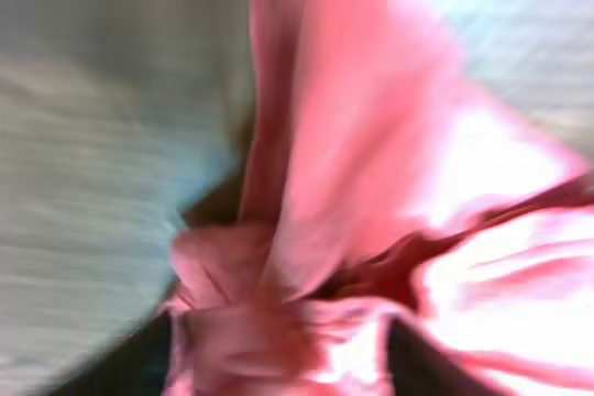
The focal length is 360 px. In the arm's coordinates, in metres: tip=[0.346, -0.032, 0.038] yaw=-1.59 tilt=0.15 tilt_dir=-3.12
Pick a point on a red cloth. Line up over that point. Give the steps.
Red cloth: at (395, 158)
Spot straight below the gripper: (280, 216)
Error right in the picture ~ 0.036 m
Error up in the picture ~ 0.030 m
Picture right, in the arm's axes = (cos(yaw), sin(yaw)) = (cos(-1.59), sin(-1.59)) = (-0.019, -1.000)
Picture up, in the arm's axes = (-sin(yaw), cos(yaw)) = (1.000, -0.019)
Move = error right * picture right + error up * picture up = 0.036 * (-0.019, -1.000) + 0.030 * (1.000, -0.019) = (0.029, -0.037) m
New position = tip + move = (0.346, -0.032) + (0.029, -0.037) = (0.375, -0.069) m
Distance to move = sqrt(0.029**2 + (-0.037)**2) = 0.047 m
Lined up already (within 0.02 m)? 0.047 >= 0.02, so no
